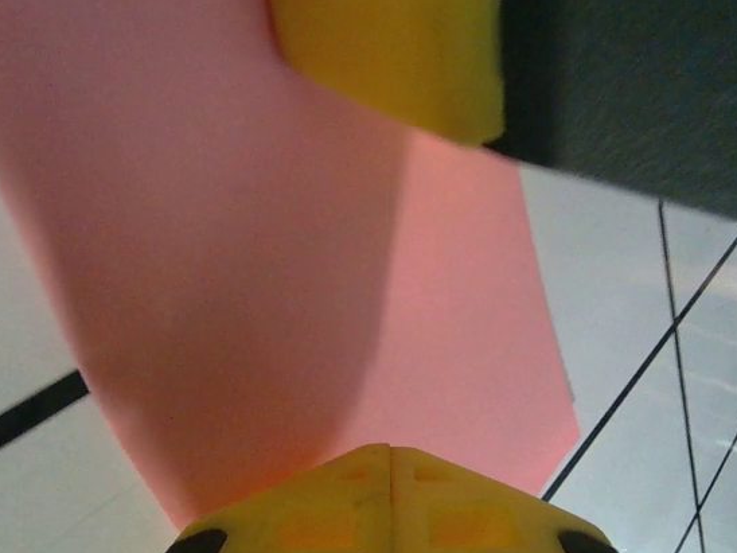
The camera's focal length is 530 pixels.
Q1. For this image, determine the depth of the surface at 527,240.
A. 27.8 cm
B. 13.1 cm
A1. B

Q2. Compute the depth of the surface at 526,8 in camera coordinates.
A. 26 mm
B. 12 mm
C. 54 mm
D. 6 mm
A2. C

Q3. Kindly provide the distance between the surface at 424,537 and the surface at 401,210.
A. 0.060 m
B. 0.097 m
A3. A

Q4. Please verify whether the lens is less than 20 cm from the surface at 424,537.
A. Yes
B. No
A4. A

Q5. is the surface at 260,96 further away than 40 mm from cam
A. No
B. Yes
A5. B

